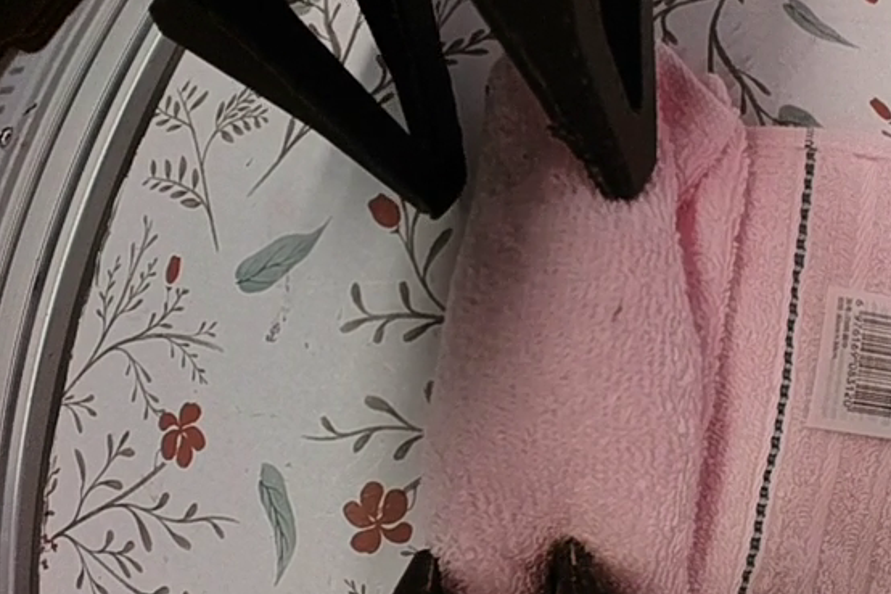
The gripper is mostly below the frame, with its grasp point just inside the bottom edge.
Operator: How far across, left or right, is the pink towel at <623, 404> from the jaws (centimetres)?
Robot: Should be 2.1 cm right.
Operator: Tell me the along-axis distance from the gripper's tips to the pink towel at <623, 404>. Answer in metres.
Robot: Around 0.011 m to go.
